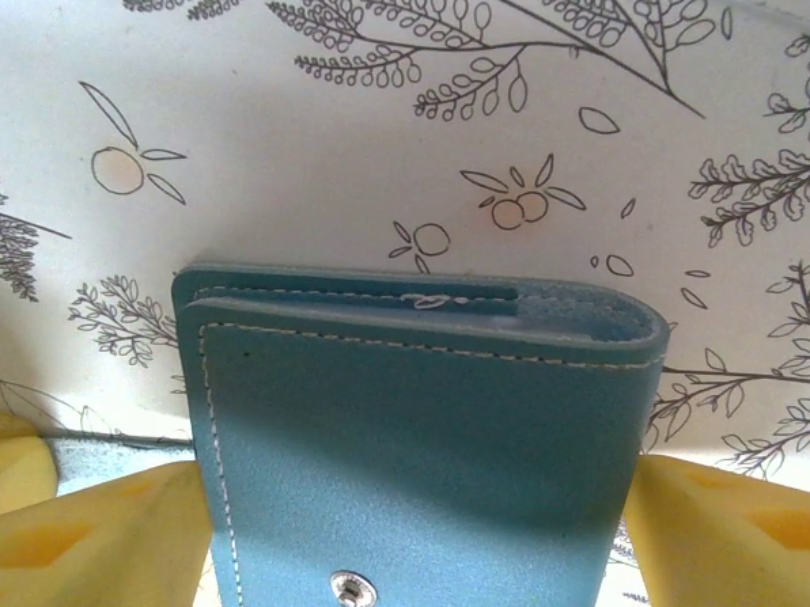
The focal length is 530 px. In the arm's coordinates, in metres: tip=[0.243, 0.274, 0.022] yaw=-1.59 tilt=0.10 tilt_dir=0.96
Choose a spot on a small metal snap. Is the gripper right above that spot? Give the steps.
Small metal snap: pixel (344, 583)
Where the gripper would land: (419, 482)
Gap right in the picture: about -0.013 m
Gap up in the picture: about -0.015 m
Picture right, in the arm's axes = (cos(yaw), sin(yaw)) = (cos(-1.59), sin(-1.59)) = (-0.019, -1.000)
Picture up, in the arm's axes = (-sin(yaw), cos(yaw)) = (1.000, -0.019)
Move = gap right * picture right + gap up * picture up = -0.013 * (-0.019, -1.000) + (-0.015) * (1.000, -0.019) = (-0.015, 0.013) m
Goal = tip + move = (0.243, 0.274) + (-0.015, 0.013) = (0.228, 0.287) m
Length of the move = sqrt((-0.015)^2 + 0.013^2) = 0.01985 m
Lined up (within 0.02 m)? 0.01985 < 0.02, so yes
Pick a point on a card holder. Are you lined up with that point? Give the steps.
Card holder: pixel (423, 403)
Where the gripper would land: (419, 482)
Gap right in the picture: about 0.002 m
Gap up in the picture: about 0.024 m
Picture right, in the arm's axes = (cos(yaw), sin(yaw)) = (cos(-1.59), sin(-1.59)) = (-0.019, -1.000)
Picture up, in the arm's axes = (-sin(yaw), cos(yaw)) = (1.000, -0.019)
Move = gap right * picture right + gap up * picture up = 0.002 * (-0.019, -1.000) + 0.024 * (1.000, -0.019) = (0.024, -0.002) m
Goal = tip + move = (0.243, 0.274) + (0.024, -0.002) = (0.267, 0.272) m
Length of the move = sqrt(0.024^2 + (-0.002)^2) = 0.024 m
Lined up (within 0.02 m)? 0.024 >= 0.02, so no
